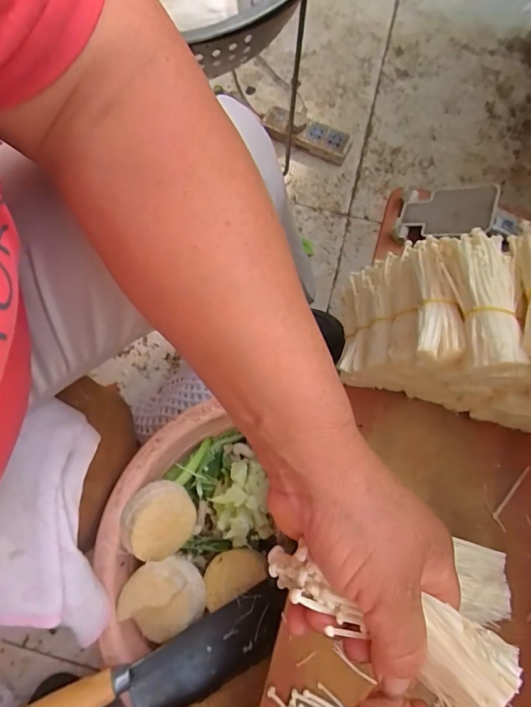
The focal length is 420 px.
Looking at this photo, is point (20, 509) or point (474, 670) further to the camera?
point (20, 509)

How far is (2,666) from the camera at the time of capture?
568 millimetres

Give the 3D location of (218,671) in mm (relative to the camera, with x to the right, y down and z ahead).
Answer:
(-50, 333, 444)

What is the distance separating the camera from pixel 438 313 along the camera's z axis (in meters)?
0.298

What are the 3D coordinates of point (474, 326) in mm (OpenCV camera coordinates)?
(138, -18, 279)

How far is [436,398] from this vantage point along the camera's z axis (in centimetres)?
38.2

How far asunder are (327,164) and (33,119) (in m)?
0.693

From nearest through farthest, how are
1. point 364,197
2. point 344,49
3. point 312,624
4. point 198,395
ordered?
point 312,624 < point 198,395 < point 364,197 < point 344,49

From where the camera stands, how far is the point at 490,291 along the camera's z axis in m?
0.280

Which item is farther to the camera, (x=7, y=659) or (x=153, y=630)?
(x=7, y=659)

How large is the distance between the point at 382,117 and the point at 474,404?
0.676 metres

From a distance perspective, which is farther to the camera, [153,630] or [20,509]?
[153,630]

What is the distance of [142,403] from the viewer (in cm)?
63.9

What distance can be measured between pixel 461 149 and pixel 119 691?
94.3 centimetres

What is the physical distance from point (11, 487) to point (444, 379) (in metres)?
0.387

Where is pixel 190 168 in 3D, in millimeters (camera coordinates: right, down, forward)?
(-32, -79, 181)

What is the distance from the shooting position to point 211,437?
1.843ft

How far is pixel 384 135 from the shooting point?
82.9 cm

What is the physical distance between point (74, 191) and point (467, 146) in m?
0.800

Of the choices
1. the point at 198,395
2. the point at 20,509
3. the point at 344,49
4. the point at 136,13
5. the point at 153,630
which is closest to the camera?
the point at 136,13

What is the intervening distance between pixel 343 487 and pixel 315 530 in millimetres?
24

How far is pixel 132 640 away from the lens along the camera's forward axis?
0.463 m

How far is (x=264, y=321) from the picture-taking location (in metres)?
0.195
